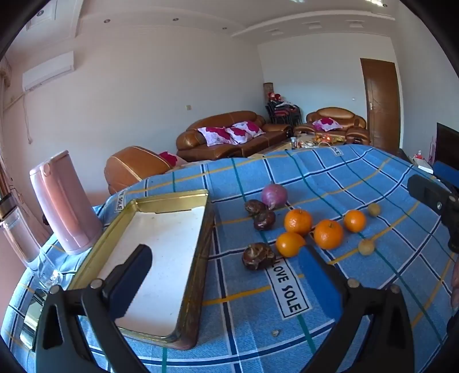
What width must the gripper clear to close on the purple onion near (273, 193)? About 49mm.
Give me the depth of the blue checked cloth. About 153mm.
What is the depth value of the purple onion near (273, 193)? About 317mm.
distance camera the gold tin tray About 122mm.
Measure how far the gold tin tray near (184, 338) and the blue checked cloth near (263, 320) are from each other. About 87mm.
